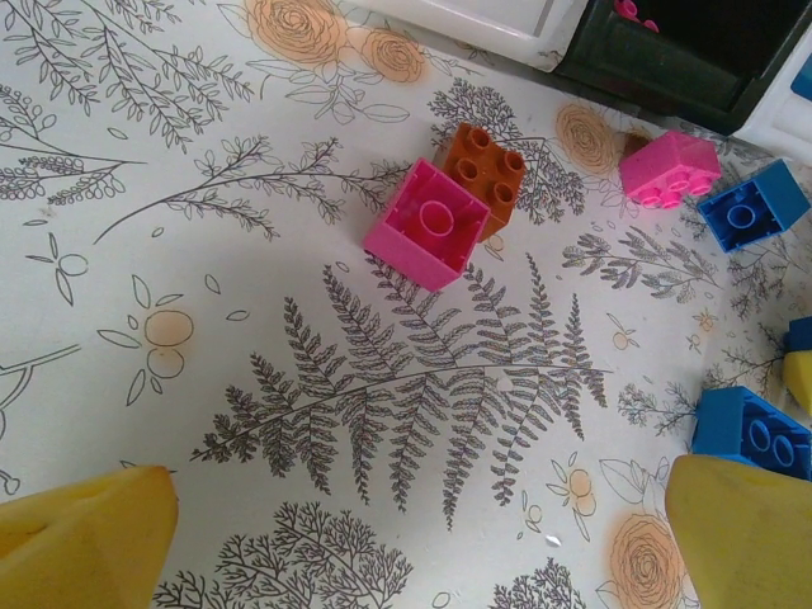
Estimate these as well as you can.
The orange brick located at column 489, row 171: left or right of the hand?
Confirmed: right.
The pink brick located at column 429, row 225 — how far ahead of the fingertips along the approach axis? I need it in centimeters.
I'd say 9.5cm.
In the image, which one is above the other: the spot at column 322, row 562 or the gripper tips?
In the image, the gripper tips are above the spot at column 322, row 562.
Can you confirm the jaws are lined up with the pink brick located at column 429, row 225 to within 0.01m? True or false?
false
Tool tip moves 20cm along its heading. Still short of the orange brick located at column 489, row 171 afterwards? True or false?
false
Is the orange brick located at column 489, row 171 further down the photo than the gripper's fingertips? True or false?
False.
